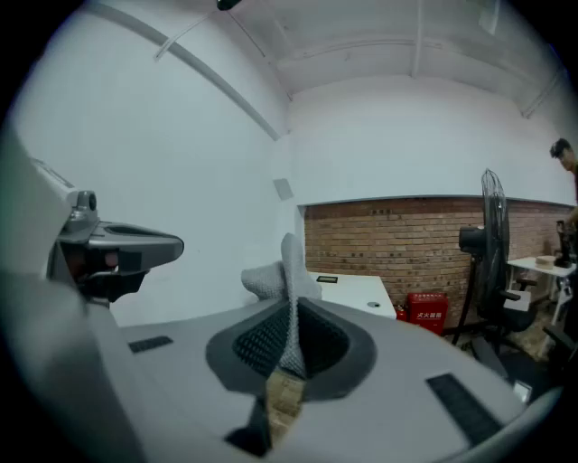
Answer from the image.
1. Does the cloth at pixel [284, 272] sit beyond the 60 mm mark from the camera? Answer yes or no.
Yes.
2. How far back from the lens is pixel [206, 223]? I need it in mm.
655 mm.
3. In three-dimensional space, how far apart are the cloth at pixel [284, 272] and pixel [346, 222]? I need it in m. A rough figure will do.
1.31 m.
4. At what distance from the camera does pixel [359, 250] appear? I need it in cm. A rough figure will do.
125 cm.
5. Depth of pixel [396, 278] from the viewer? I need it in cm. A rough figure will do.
108 cm.
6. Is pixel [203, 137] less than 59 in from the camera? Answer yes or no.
Yes.
